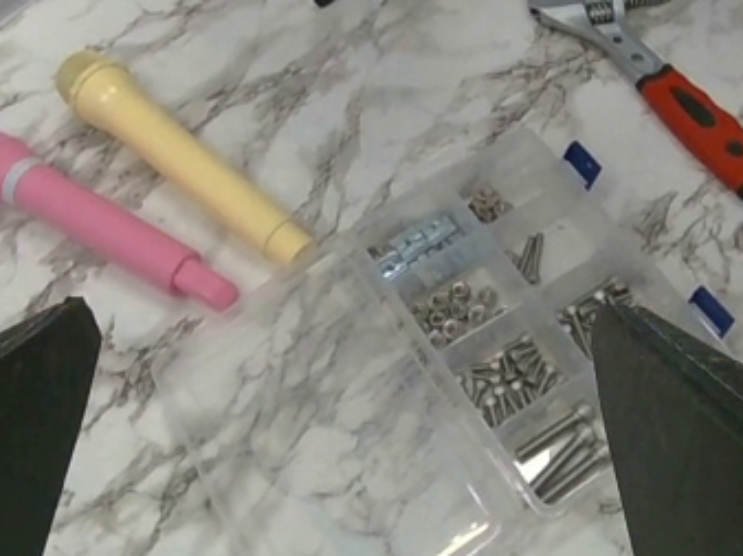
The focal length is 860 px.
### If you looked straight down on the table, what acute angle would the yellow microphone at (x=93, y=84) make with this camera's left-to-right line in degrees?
~44°

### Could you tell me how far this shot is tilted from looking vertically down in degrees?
~28°

